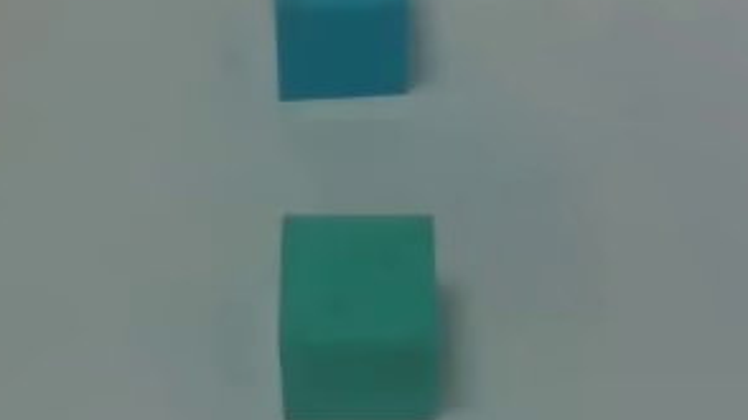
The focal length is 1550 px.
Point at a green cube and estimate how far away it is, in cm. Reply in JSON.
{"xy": [362, 319], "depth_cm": 38.9}
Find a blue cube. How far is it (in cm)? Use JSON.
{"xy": [342, 3], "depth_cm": 45.6}
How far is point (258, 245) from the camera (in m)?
0.451
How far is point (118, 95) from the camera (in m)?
0.488
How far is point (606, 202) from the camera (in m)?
0.461
